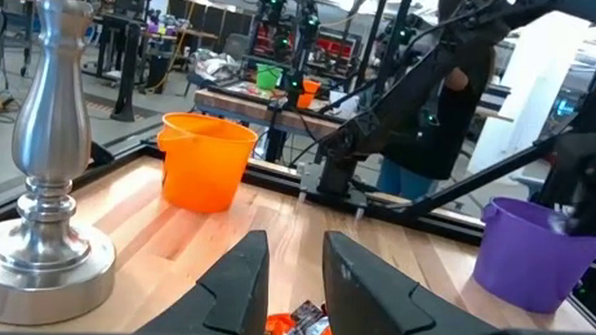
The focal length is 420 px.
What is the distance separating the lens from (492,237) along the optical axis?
2.027ft

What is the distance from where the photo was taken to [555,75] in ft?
15.430

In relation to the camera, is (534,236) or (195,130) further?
(195,130)

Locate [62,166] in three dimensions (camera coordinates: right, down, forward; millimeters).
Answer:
(-194, -1, 327)

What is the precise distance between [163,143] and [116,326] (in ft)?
1.046

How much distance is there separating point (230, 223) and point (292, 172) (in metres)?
0.314

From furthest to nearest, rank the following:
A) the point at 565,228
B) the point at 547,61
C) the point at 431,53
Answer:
the point at 547,61
the point at 431,53
the point at 565,228

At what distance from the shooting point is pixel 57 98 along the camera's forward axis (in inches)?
12.29

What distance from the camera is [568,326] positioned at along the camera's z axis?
578 millimetres

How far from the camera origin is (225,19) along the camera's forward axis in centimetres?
523.3

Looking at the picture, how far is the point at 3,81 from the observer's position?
14.241 feet

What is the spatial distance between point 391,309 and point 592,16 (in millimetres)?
606

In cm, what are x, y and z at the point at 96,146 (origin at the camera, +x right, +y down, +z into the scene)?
(-32.0, -3.4, 63.5)

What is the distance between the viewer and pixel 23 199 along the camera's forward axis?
1.108 feet

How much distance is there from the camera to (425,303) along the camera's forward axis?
7.0 cm

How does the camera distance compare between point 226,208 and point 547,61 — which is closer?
point 226,208

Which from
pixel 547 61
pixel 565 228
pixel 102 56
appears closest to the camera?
pixel 565 228

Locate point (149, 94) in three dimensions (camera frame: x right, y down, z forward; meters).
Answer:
(-2.102, -1.025, 5.738)

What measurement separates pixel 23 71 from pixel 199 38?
225.5cm

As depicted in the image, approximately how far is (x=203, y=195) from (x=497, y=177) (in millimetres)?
558

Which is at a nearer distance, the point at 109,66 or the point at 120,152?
the point at 120,152

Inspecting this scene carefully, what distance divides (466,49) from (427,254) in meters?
0.322

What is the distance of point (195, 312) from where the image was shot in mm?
63
